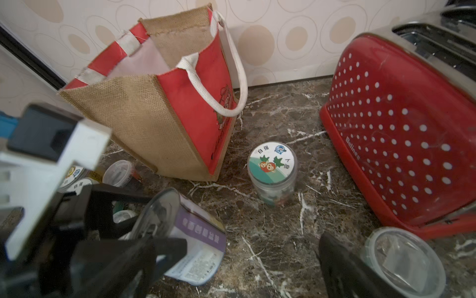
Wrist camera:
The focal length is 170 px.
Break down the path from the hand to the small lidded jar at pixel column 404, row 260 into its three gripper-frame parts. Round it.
right: 20 centimetres, down: 11 centimetres and forward: 6 centimetres

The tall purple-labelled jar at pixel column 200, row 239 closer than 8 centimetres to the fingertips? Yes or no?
no

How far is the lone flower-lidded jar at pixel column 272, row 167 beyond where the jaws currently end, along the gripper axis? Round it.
about 17 centimetres

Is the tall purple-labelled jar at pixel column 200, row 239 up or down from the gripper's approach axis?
down

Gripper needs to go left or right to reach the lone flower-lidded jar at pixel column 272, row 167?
right

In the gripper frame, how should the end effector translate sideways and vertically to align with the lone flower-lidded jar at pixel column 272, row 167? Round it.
right: 6 centimetres and down: 6 centimetres

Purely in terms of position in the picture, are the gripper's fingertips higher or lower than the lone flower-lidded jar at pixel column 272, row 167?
lower

